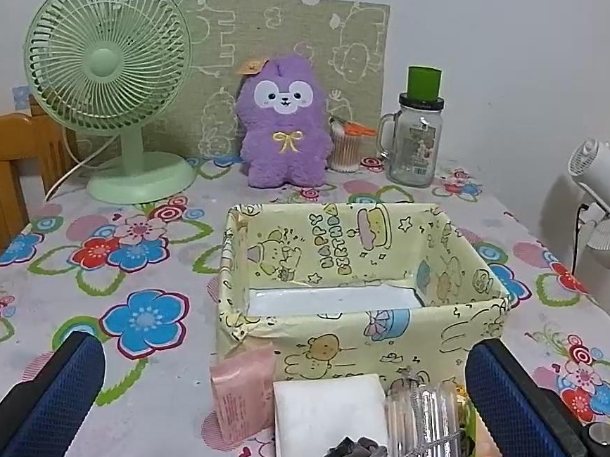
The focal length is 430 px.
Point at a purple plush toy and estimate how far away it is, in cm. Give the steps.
Position in the image: (283, 121)
Opposite edges: (242, 128), (327, 117)
Size in pixels = √((327 − 242)² + (128 − 117)²) = 86 px
True size ≈ 13.3 cm
Depth = focal length × true size ÷ size in pixels = 430 × 13.3 ÷ 86 = 66.5 cm
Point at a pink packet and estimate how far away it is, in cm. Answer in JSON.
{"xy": [240, 395], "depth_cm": 23.8}
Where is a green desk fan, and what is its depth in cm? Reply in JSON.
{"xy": [111, 79], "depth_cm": 47.5}
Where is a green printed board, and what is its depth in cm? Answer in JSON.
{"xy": [212, 43], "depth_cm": 68.3}
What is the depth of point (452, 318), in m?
0.255
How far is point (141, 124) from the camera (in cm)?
55.0
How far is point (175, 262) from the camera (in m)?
0.469
